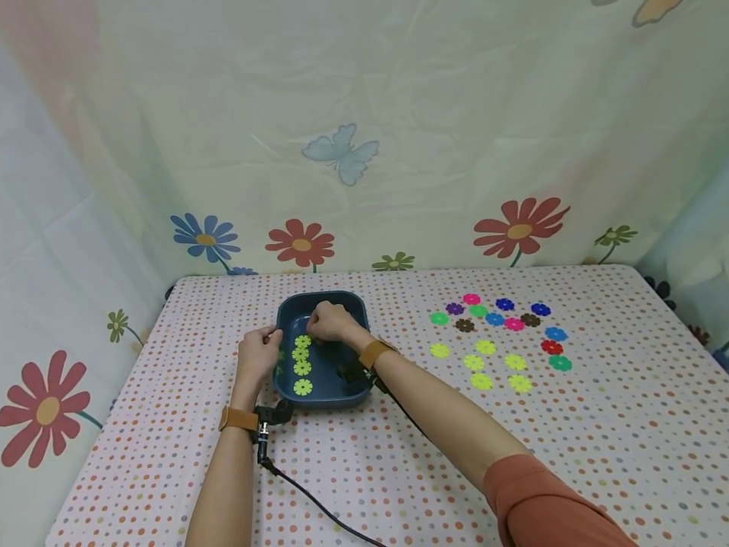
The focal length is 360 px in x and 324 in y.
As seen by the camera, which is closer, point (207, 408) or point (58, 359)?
point (58, 359)

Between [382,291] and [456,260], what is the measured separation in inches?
6.97

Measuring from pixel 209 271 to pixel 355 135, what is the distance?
0.512 meters

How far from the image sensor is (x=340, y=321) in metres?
0.578

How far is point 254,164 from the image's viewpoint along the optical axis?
1.985 ft

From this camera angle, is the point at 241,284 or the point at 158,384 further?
the point at 241,284

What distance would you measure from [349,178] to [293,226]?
0.546ft

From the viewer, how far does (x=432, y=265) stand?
0.842 metres

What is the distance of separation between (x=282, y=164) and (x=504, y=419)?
57.5cm

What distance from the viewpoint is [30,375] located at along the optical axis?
17.12 inches

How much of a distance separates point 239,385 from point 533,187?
0.615m

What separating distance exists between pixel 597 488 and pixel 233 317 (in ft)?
2.144

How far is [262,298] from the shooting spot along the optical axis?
2.601 ft

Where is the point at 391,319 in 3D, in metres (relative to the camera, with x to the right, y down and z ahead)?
(0.052, 0.102, 0.742)

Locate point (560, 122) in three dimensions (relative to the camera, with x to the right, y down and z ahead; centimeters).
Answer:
(28.7, -25.0, 60.0)

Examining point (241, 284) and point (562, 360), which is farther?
point (241, 284)

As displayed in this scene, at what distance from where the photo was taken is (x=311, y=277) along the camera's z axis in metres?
0.843

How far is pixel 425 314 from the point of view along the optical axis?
2.469 feet

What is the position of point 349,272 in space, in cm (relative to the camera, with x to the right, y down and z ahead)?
(-3.6, -0.3, 85.5)

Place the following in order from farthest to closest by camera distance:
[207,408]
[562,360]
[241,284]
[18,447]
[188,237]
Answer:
[241,284] > [188,237] > [562,360] > [207,408] > [18,447]

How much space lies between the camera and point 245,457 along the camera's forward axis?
0.453 meters

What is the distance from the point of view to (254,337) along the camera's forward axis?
573mm

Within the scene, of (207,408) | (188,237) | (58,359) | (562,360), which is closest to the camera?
(58,359)
